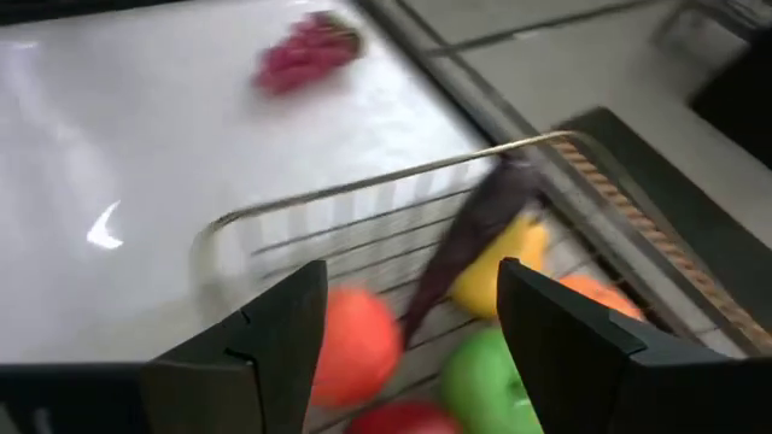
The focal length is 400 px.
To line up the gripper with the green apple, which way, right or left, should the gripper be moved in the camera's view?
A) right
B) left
A
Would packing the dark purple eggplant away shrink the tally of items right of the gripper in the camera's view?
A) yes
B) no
A
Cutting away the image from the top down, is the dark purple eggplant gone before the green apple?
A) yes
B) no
A
